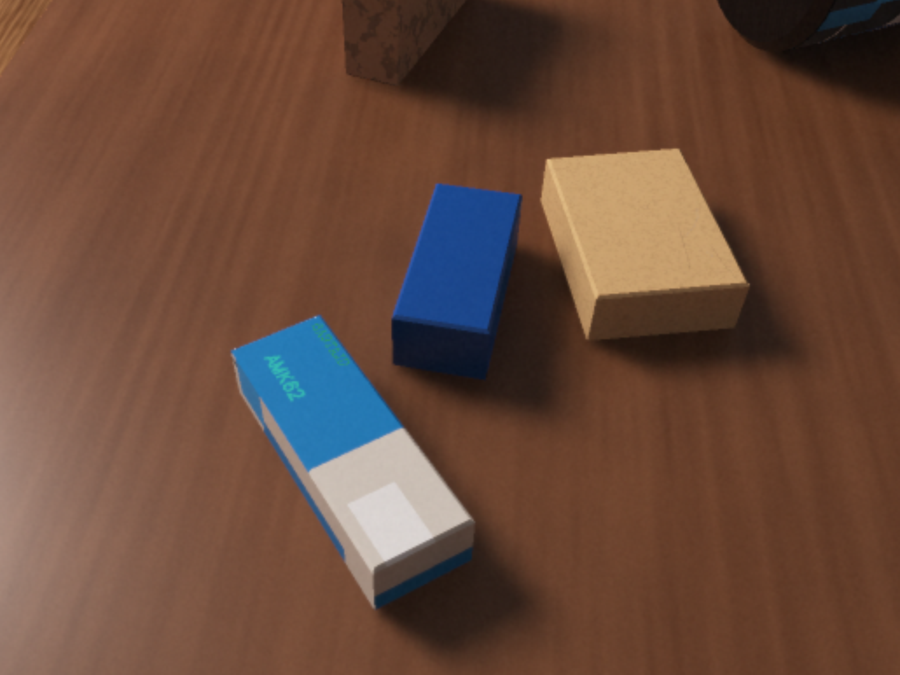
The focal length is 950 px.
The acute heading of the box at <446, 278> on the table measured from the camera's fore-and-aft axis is 9°.
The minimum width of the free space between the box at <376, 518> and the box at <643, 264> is 6.0 centimetres.
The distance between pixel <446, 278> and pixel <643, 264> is 5.0 centimetres.
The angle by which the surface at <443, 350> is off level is 90°.
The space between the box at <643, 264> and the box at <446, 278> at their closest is 1.0 centimetres.
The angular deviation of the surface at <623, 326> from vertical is 0°.
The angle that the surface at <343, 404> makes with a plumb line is 90°.
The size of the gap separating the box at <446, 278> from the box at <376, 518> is 1.3 centimetres.
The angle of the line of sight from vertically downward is 44°.
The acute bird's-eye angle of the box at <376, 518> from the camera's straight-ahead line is 34°.
